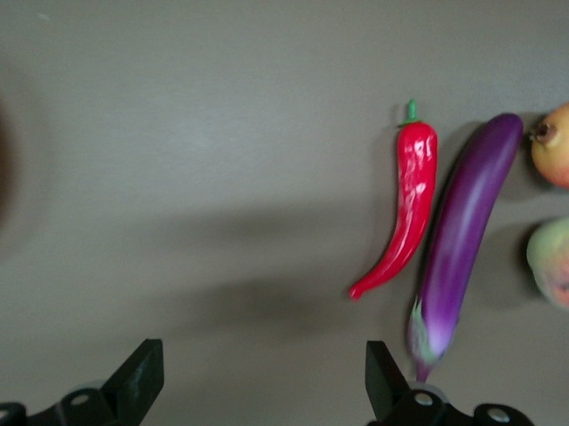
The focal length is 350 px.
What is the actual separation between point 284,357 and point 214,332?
6.7 centimetres

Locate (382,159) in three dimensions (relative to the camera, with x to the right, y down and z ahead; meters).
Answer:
(0.083, -0.050, 0.300)

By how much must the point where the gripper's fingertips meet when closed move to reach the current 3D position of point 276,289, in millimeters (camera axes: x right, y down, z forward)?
(1, 1, 136)

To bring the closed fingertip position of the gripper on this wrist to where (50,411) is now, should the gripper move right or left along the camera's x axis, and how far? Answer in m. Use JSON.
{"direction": "left", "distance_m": 0.062}

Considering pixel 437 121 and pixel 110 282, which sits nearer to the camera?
pixel 110 282

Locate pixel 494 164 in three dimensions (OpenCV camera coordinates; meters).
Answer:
(0.167, -0.042, 0.275)

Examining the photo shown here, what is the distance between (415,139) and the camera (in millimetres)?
276

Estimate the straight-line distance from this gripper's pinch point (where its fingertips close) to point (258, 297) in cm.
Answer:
13.6

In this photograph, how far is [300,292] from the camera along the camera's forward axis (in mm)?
304

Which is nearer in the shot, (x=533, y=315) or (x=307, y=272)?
(x=307, y=272)

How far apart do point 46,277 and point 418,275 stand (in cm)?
31.8

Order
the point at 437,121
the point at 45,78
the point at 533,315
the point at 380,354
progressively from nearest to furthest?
the point at 380,354
the point at 45,78
the point at 437,121
the point at 533,315

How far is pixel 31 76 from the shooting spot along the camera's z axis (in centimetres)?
25.7

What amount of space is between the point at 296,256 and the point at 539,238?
0.704 feet

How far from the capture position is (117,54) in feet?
0.863

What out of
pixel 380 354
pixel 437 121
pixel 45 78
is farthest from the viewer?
pixel 437 121

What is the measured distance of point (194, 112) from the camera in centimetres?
27.5

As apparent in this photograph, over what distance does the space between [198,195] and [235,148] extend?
4.9 cm

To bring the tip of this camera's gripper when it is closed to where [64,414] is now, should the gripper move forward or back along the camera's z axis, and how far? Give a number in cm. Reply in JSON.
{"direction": "back", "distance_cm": 6.7}

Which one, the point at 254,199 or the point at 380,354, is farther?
the point at 254,199

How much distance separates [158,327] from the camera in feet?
0.954

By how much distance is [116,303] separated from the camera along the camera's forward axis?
0.931ft

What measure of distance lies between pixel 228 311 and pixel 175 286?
0.165 feet

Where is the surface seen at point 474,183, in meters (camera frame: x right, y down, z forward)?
(0.150, -0.027, 0.275)

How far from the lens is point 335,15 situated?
28.0 cm

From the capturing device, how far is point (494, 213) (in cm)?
32.1

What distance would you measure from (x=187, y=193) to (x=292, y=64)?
0.445ft
